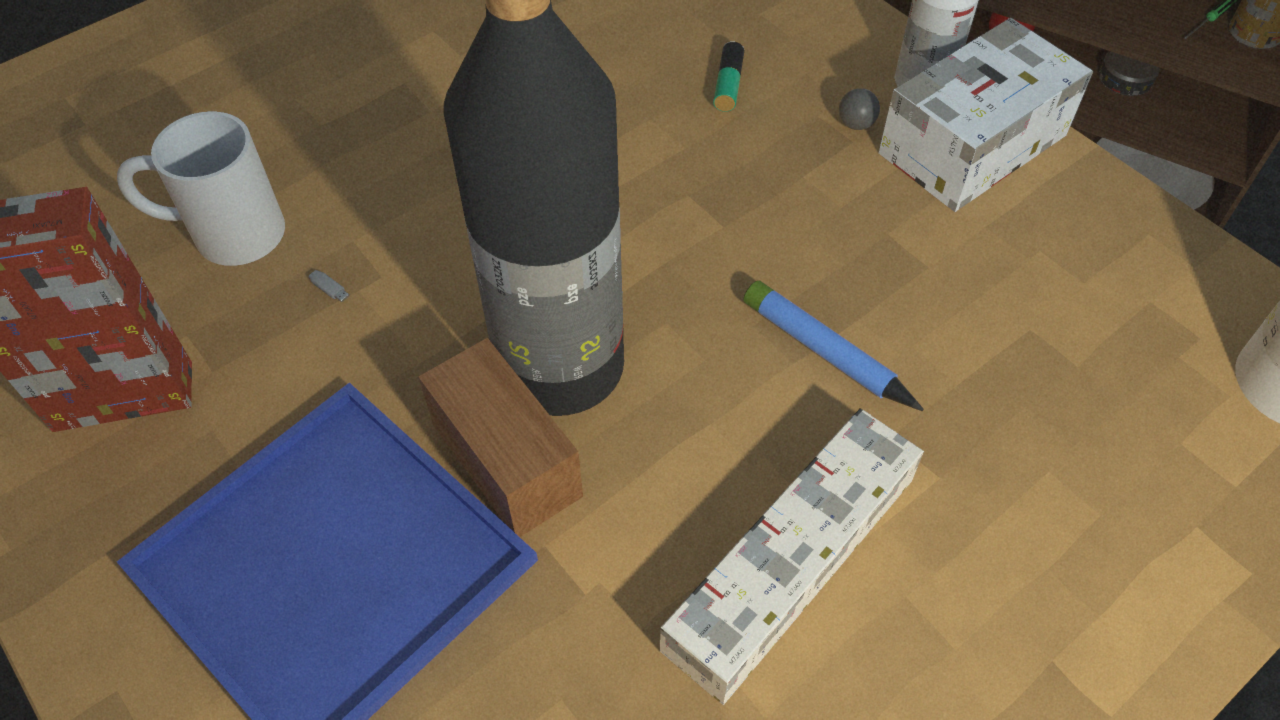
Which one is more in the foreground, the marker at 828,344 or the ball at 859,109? the marker
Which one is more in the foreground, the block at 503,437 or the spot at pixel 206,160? the block at 503,437
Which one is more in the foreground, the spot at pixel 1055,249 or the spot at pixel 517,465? the spot at pixel 517,465
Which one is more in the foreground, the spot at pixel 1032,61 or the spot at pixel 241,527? the spot at pixel 241,527
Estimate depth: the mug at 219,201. 75.3 cm
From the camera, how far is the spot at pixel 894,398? 72.5 cm
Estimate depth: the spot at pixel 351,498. 69.4 cm
